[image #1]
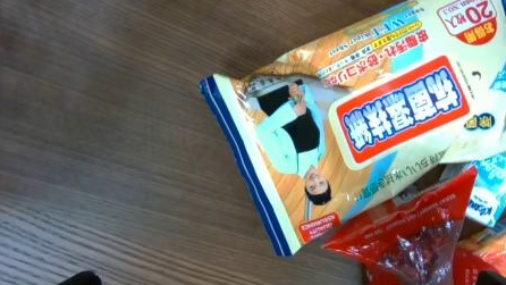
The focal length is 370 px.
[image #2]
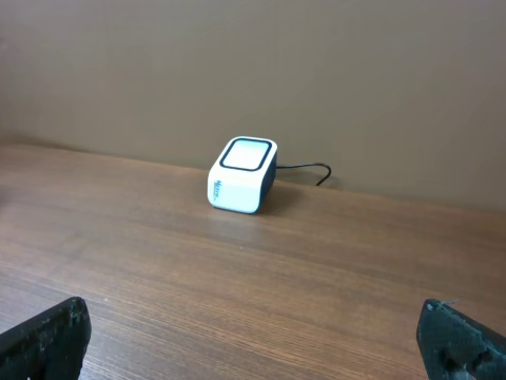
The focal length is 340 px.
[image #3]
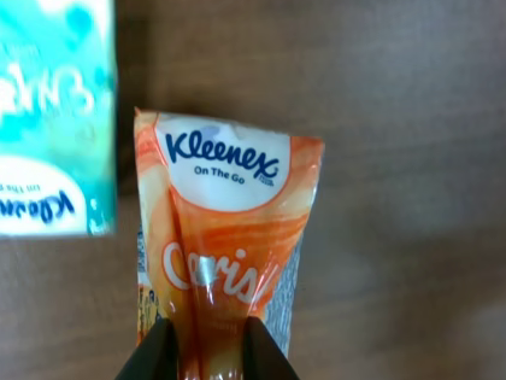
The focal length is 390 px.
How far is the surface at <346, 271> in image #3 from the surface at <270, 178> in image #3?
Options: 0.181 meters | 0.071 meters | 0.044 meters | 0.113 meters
0.113 meters
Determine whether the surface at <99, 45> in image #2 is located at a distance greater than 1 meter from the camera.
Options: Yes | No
No
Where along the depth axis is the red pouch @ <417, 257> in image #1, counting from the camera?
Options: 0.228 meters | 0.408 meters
0.228 meters
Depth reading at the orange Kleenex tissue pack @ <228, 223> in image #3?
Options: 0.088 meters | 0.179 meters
0.088 meters
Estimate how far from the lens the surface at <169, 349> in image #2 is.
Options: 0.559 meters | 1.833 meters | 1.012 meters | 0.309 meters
0.309 meters
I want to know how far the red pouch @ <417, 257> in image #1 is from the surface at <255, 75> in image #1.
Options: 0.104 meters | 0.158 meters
0.158 meters
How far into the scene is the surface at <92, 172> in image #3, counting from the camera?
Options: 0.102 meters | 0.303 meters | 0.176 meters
0.102 meters
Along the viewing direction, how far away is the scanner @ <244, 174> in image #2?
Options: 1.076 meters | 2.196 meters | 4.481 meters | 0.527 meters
0.527 meters
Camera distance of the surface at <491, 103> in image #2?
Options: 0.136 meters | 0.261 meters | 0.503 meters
0.503 meters
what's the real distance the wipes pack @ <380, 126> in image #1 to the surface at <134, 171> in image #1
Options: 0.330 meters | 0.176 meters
0.176 meters
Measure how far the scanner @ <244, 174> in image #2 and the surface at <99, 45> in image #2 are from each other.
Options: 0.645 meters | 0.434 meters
0.434 meters
